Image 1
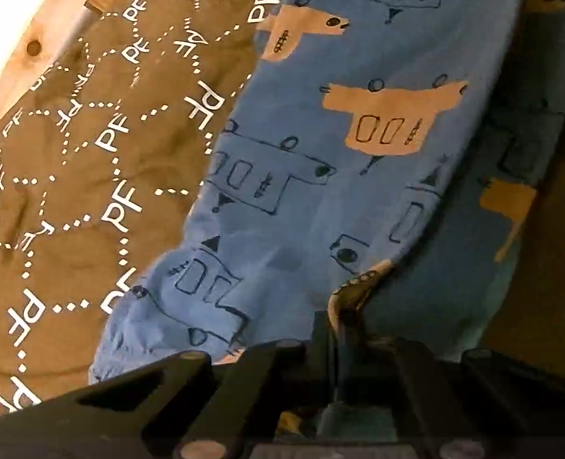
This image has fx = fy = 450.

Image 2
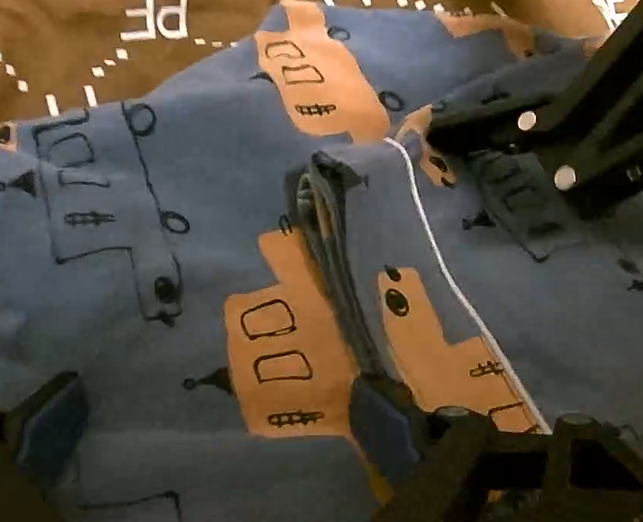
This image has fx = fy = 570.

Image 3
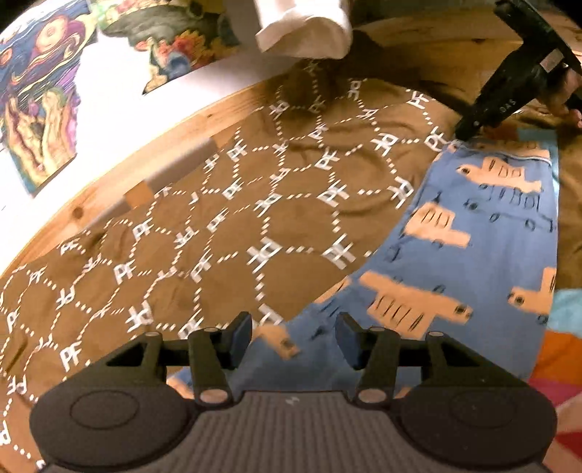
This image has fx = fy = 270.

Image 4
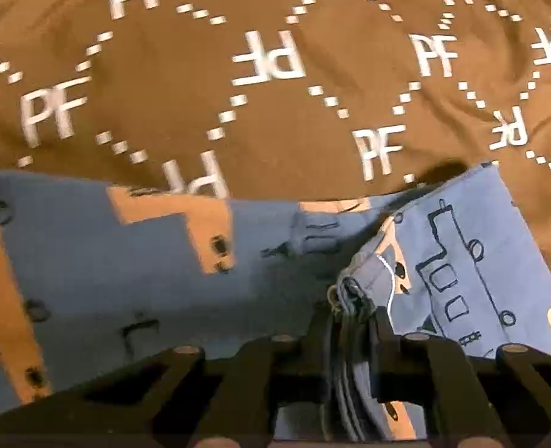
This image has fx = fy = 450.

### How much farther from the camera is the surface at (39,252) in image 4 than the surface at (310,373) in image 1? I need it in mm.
55 millimeters

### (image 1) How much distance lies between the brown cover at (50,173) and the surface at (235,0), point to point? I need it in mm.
Around 224 millimeters

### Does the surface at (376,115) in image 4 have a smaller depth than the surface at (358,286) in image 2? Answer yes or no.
No

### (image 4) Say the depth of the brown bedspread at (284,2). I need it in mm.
Around 210 millimeters

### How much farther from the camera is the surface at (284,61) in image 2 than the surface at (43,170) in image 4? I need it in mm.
36 millimeters

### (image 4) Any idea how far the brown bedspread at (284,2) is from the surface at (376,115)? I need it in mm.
Around 77 millimeters

